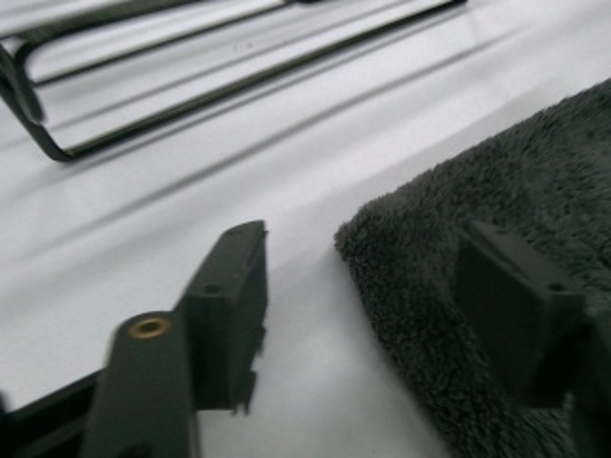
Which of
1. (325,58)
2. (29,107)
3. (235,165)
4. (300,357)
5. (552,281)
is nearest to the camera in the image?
(552,281)

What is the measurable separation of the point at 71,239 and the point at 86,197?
0.01 metres

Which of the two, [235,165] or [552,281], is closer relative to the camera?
[552,281]

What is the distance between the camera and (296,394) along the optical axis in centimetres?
11.7

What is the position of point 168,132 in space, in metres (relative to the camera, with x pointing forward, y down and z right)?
(0.145, -0.033, -0.047)

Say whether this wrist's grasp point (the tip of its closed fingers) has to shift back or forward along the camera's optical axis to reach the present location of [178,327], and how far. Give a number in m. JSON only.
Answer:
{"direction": "back", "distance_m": 0.045}

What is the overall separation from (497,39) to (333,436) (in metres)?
0.19

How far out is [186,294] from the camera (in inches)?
2.87

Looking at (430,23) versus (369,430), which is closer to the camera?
(369,430)

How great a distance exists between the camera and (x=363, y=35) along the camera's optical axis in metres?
0.18

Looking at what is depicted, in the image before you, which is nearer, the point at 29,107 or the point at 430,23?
the point at 29,107

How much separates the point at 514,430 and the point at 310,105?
12.5cm

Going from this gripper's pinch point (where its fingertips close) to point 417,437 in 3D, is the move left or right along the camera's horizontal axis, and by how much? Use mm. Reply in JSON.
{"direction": "right", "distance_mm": 19}

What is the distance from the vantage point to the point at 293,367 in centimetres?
12.0

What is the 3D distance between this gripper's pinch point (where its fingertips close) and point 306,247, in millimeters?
26

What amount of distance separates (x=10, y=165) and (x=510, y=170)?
0.16 m

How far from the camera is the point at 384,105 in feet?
0.55

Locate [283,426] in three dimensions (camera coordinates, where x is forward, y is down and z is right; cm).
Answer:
(11.3, 5.4, -0.6)

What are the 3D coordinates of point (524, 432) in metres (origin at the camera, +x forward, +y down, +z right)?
(0.088, 0.044, 0.048)

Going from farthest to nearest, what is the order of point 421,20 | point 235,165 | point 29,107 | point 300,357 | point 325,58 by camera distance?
1. point 421,20
2. point 325,58
3. point 235,165
4. point 300,357
5. point 29,107

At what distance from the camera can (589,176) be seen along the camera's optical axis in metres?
0.15

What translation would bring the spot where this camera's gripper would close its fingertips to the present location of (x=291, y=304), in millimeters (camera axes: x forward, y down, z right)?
(14, 16, -18)

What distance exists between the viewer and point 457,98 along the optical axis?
0.576ft

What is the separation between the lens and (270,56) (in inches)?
6.59

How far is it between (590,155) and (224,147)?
138mm

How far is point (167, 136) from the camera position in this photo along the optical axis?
0.473ft

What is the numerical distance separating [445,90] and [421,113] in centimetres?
2.0
